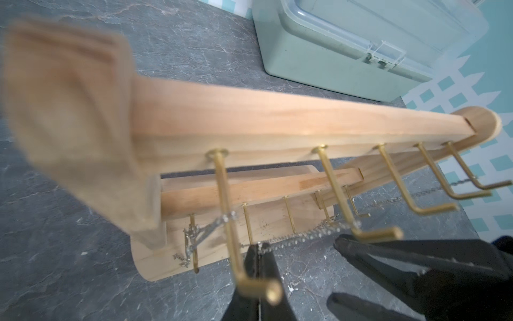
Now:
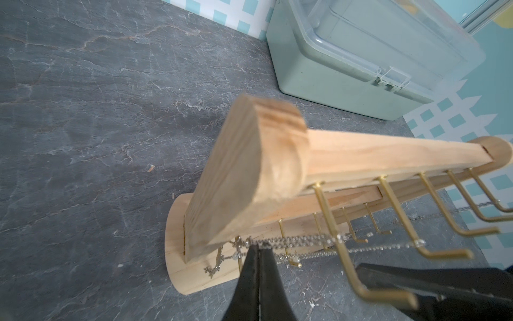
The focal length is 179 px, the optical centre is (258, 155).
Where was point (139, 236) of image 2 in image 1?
[106, 224]
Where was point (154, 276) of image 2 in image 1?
[120, 263]
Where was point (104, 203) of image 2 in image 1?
[67, 191]
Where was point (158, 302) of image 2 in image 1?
[125, 289]
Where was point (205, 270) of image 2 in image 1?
[174, 256]
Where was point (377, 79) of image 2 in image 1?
[369, 55]
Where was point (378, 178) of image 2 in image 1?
[316, 150]
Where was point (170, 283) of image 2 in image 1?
[136, 270]
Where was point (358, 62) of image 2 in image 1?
[346, 36]
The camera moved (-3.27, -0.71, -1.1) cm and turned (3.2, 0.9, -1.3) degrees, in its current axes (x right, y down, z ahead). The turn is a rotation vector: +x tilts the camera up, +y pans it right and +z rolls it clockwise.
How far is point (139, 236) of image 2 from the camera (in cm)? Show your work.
Same point in image 1: (106, 224)
Lens distortion: small
Without the rotation = (106, 224) rotated by (-3.2, -0.9, 1.3) degrees = (96, 233)
Shift in x = 96 − 139 = -43 px
Pixels from centre = 96 − 258 = -162 px
Depth = (focal length × move right − pixels from centre × move ahead) / shift = (179 × (-3.27) − (-162) × (-1.1)) / (-43) = (-585.33 − 178.2) / (-43) = -763.53 / (-43) = 17.8 cm
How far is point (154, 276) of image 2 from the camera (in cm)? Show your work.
Same point in image 1: (120, 263)
Lens distortion: small, but non-square pixels can throw off triangulation
Estimated depth ≈ 16.6 cm
